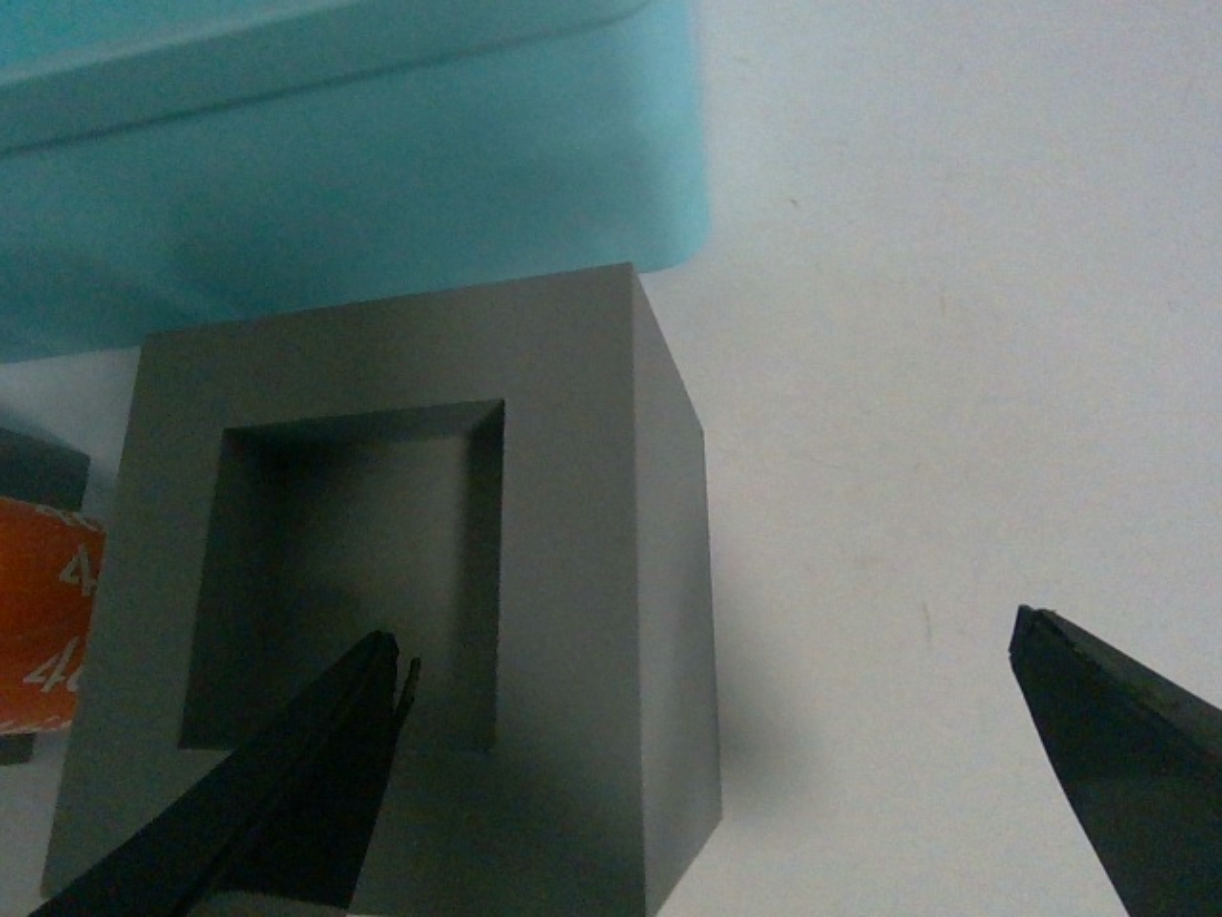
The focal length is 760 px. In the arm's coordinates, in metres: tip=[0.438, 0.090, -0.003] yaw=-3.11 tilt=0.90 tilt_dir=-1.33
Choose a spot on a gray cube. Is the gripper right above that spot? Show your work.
Gray cube: pixel (573, 383)
Spot straight below the gripper: (684, 646)
Gap right in the image ≈ -0.013 m
Gap up in the image ≈ 0.036 m
Image right, in the arm's axes = (cos(yaw), sin(yaw)) = (cos(-3.11), sin(-3.11)) = (-1.000, -0.032)
Image up, in the arm's axes = (-sin(yaw), cos(yaw)) = (0.032, -1.000)
Move = gap right × image right + gap up × image up = -0.013 × (-1.000, -0.032) + 0.036 × (0.032, -1.000) = (0.014, -0.036) m
Goal = tip + move = (0.438, 0.090) + (0.014, -0.036) = (0.452, 0.054) m
Distance to move = √(0.014² + (-0.036)²) = 0.039 m
Lined up (within 0.02 m)? 0.039 ≥ 0.02, so no
